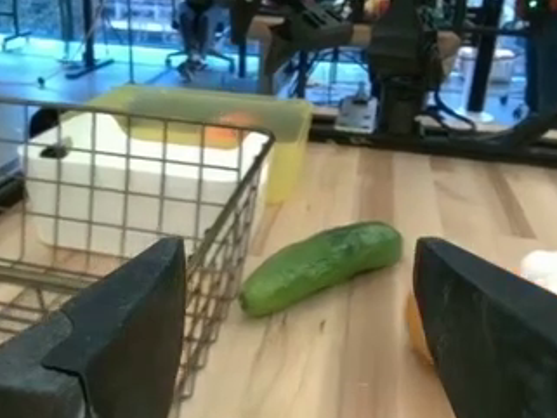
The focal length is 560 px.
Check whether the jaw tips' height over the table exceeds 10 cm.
yes
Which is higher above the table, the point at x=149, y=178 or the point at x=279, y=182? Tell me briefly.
It's the point at x=149, y=178.
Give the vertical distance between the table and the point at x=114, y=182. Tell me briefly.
It's 6.9 cm up.
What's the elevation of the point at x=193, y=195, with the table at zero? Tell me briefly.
It's 6.7 cm up.
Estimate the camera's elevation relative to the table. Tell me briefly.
The camera is at 23.5 cm.
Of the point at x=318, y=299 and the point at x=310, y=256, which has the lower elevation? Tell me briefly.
The point at x=318, y=299 is lower.
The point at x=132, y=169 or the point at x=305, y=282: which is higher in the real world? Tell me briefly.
It's the point at x=132, y=169.
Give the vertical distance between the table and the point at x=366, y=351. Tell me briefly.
Its height is 0.0 cm.
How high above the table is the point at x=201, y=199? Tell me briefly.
It's 6.4 cm up.
